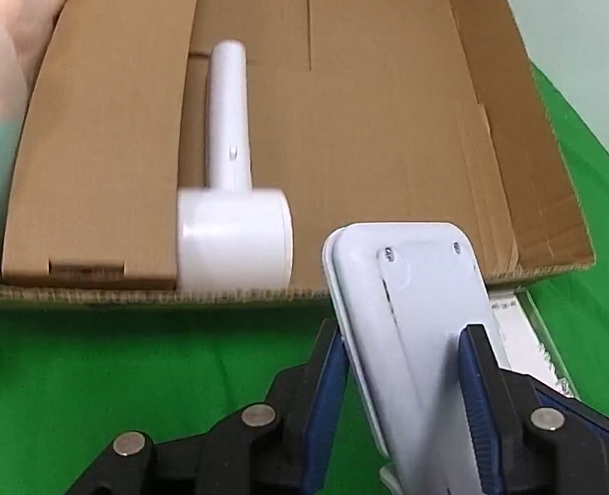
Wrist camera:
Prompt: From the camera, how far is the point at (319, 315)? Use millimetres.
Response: 258

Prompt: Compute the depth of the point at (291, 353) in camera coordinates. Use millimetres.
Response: 239

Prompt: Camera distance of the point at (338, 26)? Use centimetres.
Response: 33.4

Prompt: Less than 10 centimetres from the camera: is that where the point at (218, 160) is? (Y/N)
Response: N

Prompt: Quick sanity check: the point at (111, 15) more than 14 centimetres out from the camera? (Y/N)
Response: Y

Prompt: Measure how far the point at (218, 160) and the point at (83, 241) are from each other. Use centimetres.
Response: 8.9

